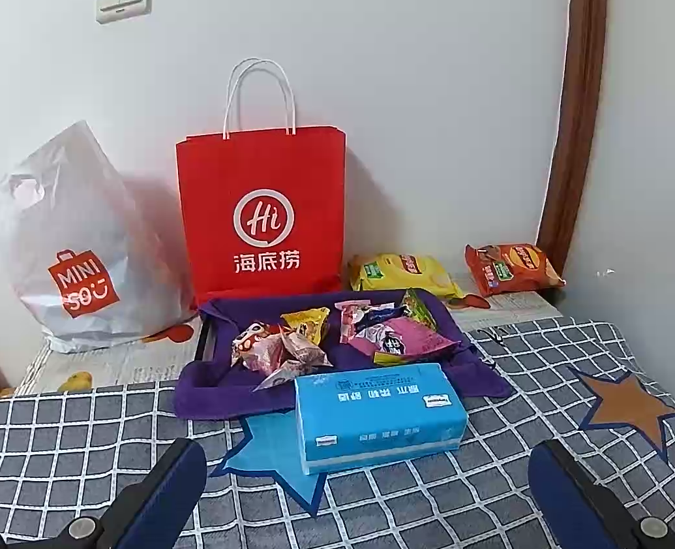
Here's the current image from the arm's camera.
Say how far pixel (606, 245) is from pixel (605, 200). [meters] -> Estimated: 0.086 m.
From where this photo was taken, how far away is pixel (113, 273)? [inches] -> Roughly 19.0 in.
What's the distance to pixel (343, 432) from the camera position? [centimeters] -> Pixel (343, 432) sits about 32.6 cm away.
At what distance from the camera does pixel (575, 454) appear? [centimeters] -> Around 33.9 cm.
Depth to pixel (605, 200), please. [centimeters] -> Somewhere near 63.0 cm.
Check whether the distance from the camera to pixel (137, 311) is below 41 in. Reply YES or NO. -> YES
